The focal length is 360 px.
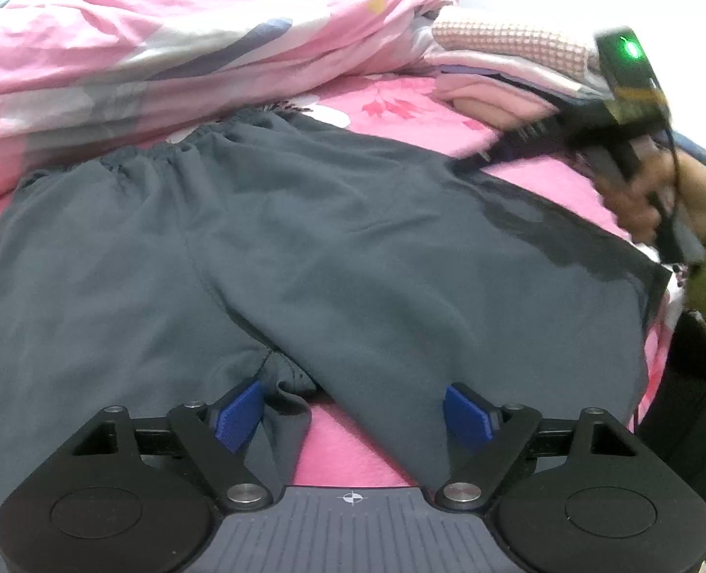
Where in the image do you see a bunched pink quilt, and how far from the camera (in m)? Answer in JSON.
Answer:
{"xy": [124, 54], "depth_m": 0.261}

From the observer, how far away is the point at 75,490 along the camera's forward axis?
4.9 cm

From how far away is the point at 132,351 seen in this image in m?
0.149

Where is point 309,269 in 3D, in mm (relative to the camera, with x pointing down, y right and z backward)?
(-9, -24, -199)

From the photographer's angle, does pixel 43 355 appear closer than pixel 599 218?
Yes

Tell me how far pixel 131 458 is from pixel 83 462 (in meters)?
0.013

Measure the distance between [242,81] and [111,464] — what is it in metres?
0.468

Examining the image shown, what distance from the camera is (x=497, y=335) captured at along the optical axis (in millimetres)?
179

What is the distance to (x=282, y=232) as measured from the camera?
22.3 centimetres

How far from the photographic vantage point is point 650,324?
0.210 m

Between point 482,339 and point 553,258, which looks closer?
point 482,339

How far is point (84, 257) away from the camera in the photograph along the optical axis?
187 mm

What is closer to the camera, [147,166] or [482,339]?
[482,339]

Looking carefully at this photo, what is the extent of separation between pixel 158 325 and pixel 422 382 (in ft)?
0.420

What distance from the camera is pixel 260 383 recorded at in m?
0.134

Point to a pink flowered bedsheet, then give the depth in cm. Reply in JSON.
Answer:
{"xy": [382, 108], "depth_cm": 52.3}

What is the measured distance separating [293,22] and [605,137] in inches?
15.31

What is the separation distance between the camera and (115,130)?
1.072ft

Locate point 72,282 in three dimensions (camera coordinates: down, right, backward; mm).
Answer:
(-4, -168, -173)
